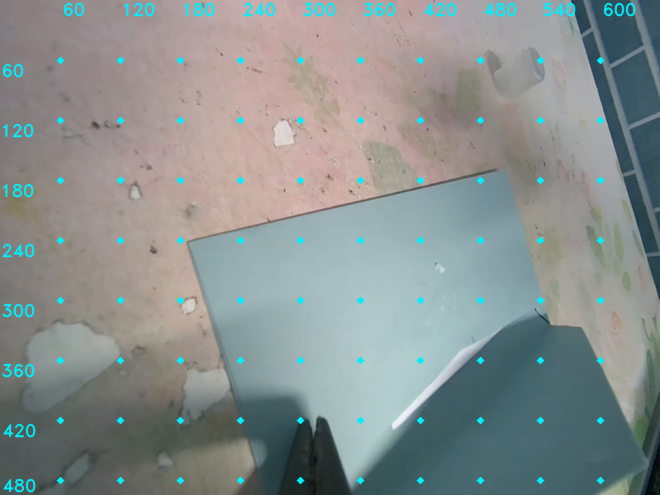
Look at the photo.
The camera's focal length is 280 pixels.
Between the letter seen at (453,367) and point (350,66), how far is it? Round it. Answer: ~6 inches.
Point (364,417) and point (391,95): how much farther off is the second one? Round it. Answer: ~2 inches.
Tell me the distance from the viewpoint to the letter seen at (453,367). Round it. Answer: ~6 inches.
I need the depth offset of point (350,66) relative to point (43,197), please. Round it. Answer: ~3 inches.
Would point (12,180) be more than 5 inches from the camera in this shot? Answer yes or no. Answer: No.
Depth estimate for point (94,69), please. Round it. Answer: ~3 inches.
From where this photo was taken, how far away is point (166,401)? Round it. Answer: ~3 inches.
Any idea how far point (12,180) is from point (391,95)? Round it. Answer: ~6 inches.
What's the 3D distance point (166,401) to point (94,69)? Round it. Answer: ~4 inches.
